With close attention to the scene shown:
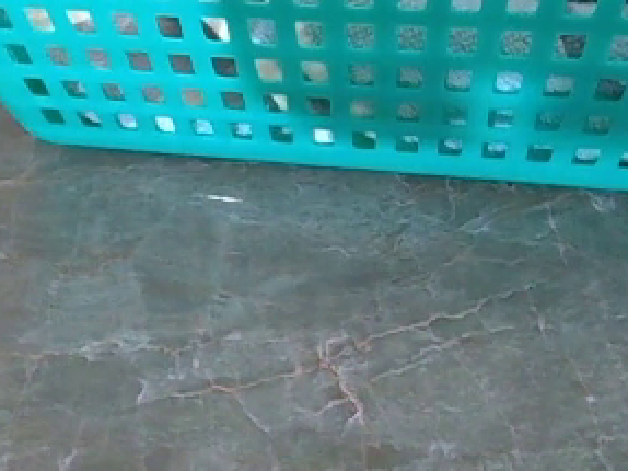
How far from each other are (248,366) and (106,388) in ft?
0.11

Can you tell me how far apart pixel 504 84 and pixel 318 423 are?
85mm

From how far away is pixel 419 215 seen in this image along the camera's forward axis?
22.9cm

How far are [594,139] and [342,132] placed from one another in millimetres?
59

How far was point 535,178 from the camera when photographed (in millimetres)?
228

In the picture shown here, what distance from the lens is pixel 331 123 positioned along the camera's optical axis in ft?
0.70

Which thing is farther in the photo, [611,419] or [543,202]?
[543,202]

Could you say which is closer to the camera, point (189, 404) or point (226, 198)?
point (189, 404)

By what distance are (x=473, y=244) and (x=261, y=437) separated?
0.239ft

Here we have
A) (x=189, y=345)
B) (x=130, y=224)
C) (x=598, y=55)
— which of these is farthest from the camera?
(x=130, y=224)

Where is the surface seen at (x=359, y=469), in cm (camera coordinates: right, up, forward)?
(0.9, -4.8, 18.6)

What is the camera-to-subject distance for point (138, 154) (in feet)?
0.81

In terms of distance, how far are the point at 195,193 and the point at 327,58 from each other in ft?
0.21

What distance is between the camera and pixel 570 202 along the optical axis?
0.753 ft

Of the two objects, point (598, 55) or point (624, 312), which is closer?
point (598, 55)

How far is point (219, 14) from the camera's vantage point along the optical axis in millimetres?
177

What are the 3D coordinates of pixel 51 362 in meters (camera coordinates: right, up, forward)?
(-0.062, -0.030, 0.203)

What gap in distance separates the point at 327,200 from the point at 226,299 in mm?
40

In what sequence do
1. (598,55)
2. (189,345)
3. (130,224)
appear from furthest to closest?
(130,224) → (189,345) → (598,55)

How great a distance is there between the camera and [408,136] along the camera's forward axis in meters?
0.21

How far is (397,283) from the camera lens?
215mm

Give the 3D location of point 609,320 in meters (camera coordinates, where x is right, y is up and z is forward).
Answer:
(0.067, -0.019, 0.206)

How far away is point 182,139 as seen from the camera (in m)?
0.23
